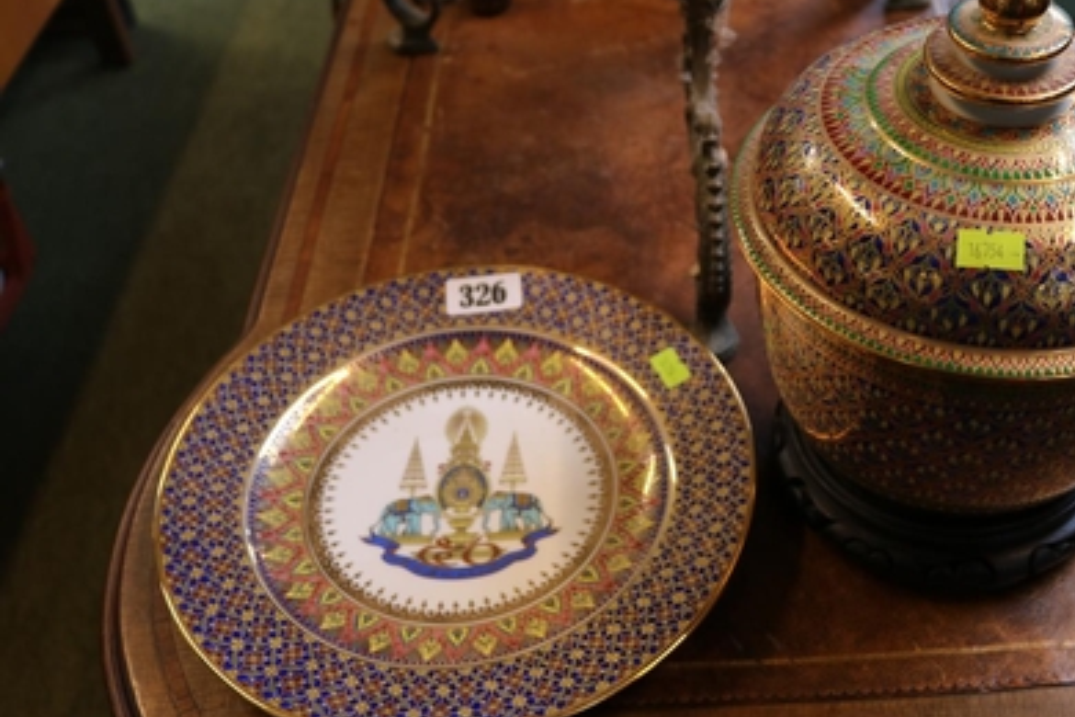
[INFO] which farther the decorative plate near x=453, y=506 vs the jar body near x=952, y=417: decorative plate
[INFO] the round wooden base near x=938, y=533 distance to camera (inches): 35.2
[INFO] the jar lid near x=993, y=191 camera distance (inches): 30.0
